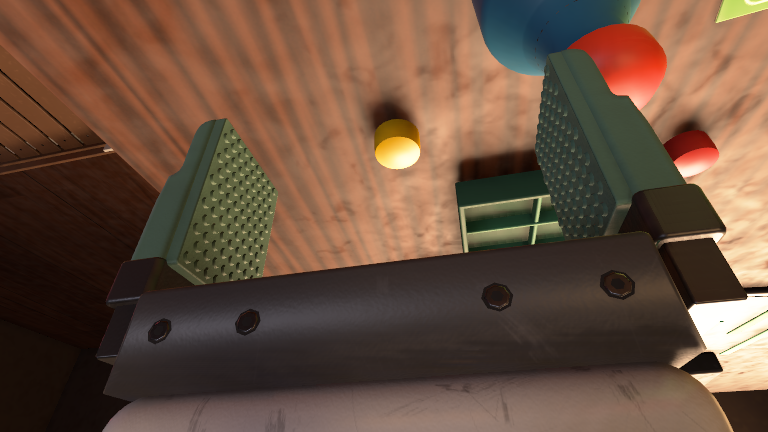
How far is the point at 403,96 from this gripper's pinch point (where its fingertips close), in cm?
22.8

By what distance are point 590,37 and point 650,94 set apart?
28 millimetres

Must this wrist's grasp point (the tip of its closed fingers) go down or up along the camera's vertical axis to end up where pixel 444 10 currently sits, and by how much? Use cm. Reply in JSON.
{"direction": "up", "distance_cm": 12.2}

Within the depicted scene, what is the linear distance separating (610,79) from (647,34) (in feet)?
0.06

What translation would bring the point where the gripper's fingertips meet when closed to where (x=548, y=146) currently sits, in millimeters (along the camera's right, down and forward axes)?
(48, 6, -12)

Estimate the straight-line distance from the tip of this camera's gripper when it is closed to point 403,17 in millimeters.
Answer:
199

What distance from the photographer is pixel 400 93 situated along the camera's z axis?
34.0 centimetres

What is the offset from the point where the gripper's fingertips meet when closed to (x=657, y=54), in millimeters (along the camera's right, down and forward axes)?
(85, -24, -5)

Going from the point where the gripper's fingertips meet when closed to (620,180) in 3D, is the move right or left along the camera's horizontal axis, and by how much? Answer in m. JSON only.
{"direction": "right", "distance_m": 0.045}

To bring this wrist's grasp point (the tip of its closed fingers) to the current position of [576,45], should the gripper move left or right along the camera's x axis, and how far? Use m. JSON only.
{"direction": "right", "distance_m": 0.062}

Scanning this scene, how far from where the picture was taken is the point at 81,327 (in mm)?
2829

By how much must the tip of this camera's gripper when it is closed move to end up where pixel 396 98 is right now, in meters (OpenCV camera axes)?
(0.009, -0.077, 0.216)

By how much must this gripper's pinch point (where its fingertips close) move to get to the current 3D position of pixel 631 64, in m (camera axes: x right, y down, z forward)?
(0.076, -0.021, -0.007)

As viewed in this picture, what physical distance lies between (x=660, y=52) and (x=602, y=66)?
0.02 m

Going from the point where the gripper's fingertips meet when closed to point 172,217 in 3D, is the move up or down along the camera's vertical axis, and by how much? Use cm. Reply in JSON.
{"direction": "down", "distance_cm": 2.7}

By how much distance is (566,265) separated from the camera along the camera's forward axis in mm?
63

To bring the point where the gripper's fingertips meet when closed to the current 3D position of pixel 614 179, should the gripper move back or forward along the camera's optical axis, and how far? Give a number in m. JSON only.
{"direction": "back", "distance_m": 0.050}

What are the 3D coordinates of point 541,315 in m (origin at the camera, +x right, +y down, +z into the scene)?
(0.024, 0.015, 0.059)

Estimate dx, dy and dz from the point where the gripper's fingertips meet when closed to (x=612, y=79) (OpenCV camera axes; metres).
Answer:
(0.072, -0.017, -0.004)

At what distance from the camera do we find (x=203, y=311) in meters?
0.07
